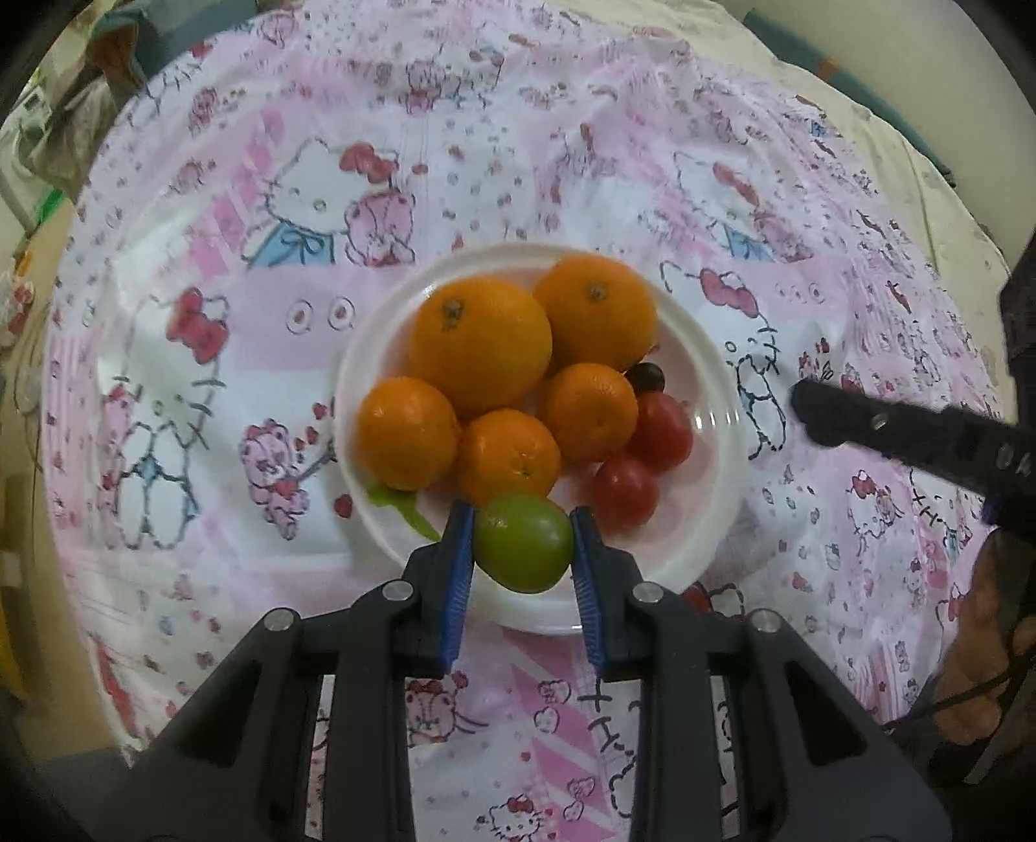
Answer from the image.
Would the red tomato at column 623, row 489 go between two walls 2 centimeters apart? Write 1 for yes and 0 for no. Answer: 0
